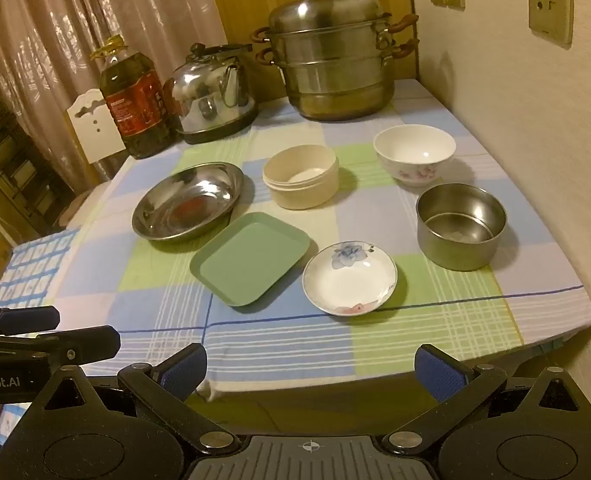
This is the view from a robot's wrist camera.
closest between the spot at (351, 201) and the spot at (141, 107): the spot at (351, 201)
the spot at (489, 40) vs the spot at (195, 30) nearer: the spot at (489, 40)
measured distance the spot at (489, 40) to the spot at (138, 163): 858 mm
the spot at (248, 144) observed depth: 695 mm
